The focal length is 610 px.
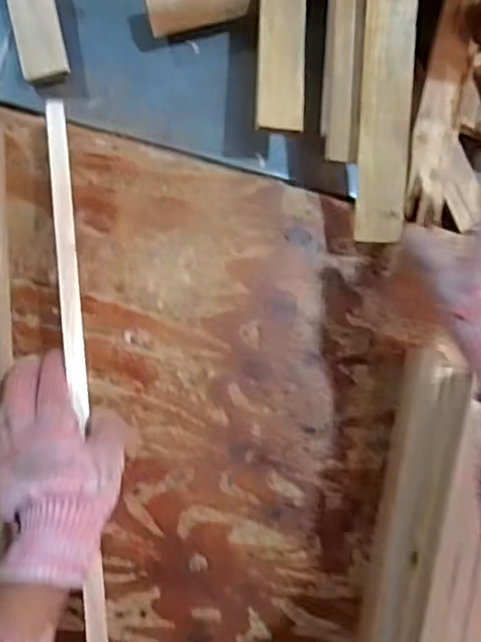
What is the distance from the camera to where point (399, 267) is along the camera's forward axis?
558 mm

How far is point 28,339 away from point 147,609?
25.3 centimetres

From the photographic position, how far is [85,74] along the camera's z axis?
562 mm

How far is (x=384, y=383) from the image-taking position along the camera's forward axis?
1.820 feet

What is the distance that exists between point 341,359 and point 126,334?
7.62 inches

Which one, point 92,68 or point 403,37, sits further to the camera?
point 92,68

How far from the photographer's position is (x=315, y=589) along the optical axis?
54.1cm

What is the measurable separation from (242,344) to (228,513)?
0.148m

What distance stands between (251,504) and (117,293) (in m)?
0.220

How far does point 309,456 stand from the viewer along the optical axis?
1.785ft

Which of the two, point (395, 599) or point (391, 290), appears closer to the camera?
point (395, 599)

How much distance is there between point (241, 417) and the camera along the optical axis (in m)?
0.543

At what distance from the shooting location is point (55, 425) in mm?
430

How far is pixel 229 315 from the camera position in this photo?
0.547 metres

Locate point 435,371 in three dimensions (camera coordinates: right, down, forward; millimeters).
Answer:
(168, 43, 521)

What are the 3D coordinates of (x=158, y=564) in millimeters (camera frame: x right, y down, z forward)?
(-70, 207, 530)

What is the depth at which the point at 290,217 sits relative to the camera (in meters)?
0.554

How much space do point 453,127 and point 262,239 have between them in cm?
19.7

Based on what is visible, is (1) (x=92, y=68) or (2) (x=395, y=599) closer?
(2) (x=395, y=599)

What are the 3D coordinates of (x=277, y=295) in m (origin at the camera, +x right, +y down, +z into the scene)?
(0.033, -0.024, 0.549)

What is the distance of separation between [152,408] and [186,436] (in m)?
0.039
